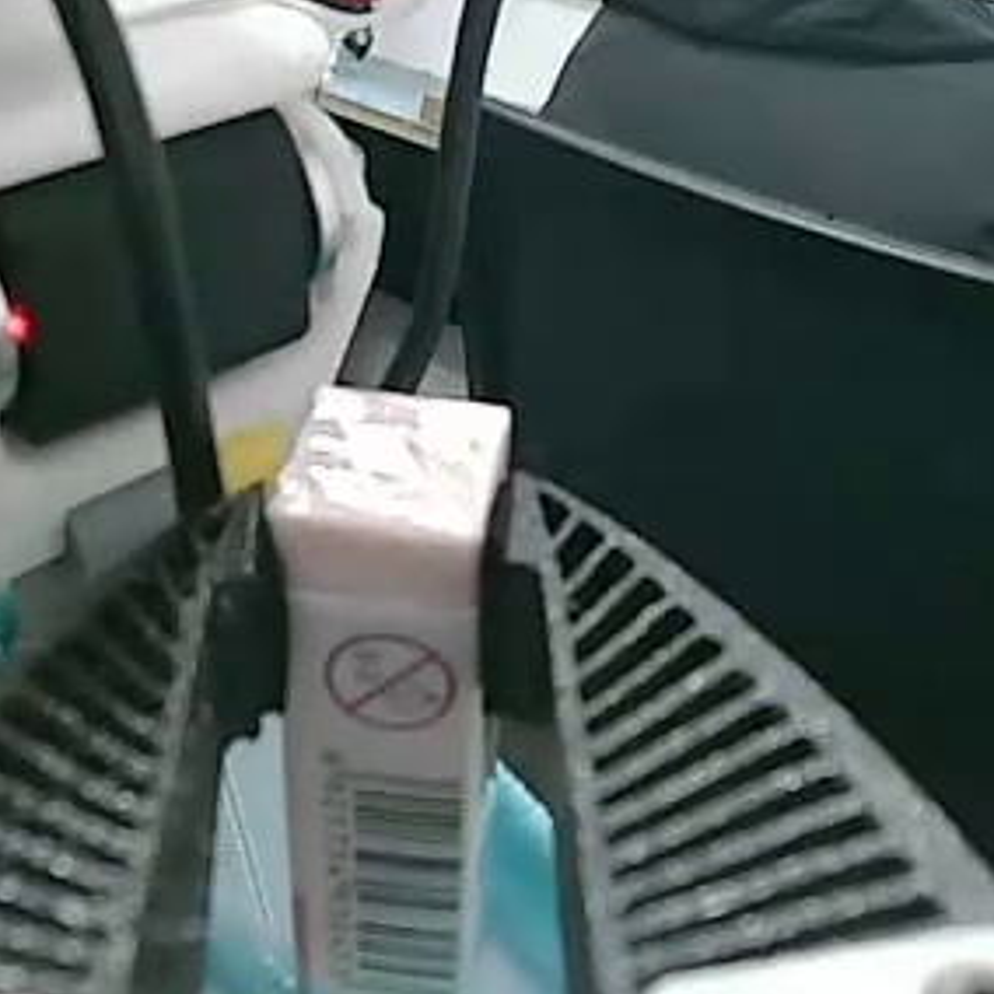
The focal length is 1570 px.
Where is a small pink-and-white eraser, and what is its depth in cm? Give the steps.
Position in the image: (386, 694)
Edges: (284, 691), (480, 703)
Size in the image = √((480 - 284)² + (703 - 691)²) = 196 px
Physical size ≈ 1.6 cm
Distance = focal length · physical size / size in the image = 1570 · 1.6 / 196 = 12.8 cm
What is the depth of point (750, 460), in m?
0.756
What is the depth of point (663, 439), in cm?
78.3
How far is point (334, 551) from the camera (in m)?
0.123
